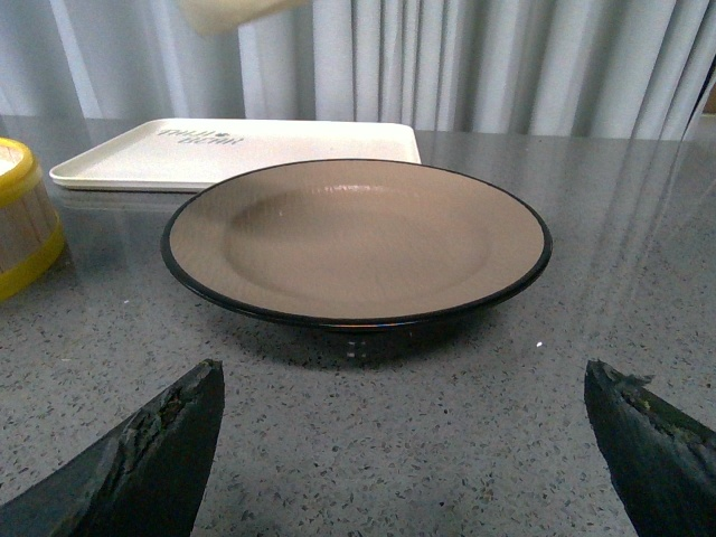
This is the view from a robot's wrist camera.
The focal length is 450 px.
Operator: Please give distance of the plate located at (358, 242) from the surface at (189, 423). Use cm. Answer in a sentence.
Robot: The plate located at (358, 242) and the surface at (189, 423) sit about 22.8 centimetres from each other.
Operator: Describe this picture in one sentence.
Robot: A round brown dish with a black rim sits on a speckled grey surface, with a cream rectangular tray behind it, a yellow-edged object at the left, and a pale curtain in the background.
Operator: 60 centimetres — is the plate located at (358, 242) closer than that to the camera? Yes or no?
Robot: Yes.
Operator: Is the surface at (196, 103) less than 200 centimetres away from where the picture was taken? Yes or no?
Robot: Yes.
Operator: How far is the surface at (614, 247) from me, looking through this camera in cm? Answer in a sentence.
Robot: The surface at (614, 247) lies at roughly 35.0 centimetres from the camera.
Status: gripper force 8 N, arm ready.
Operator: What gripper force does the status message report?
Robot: The reported gripper force is 8 N.
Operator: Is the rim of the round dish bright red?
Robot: No, it's black.
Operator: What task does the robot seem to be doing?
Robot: Possibly placing something on a dish
